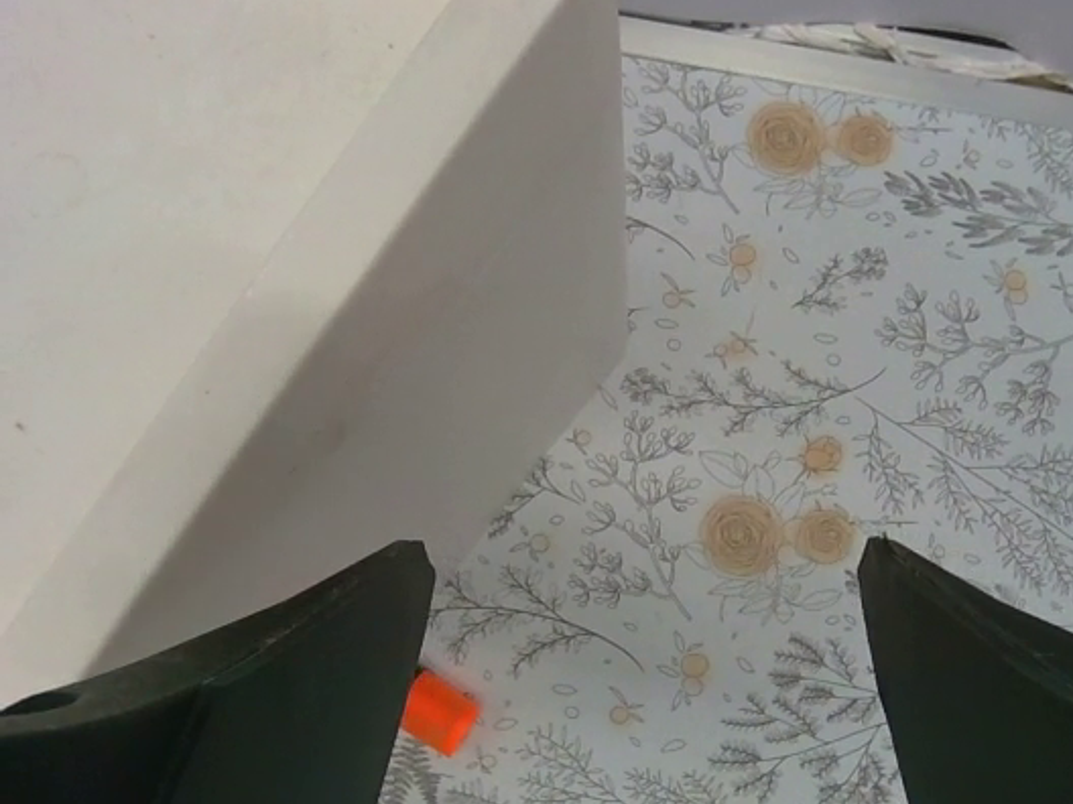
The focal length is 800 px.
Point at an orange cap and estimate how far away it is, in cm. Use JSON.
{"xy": [439, 715], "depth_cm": 35.9}
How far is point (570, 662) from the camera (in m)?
0.379
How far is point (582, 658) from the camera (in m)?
0.379
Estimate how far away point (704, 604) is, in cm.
38.3
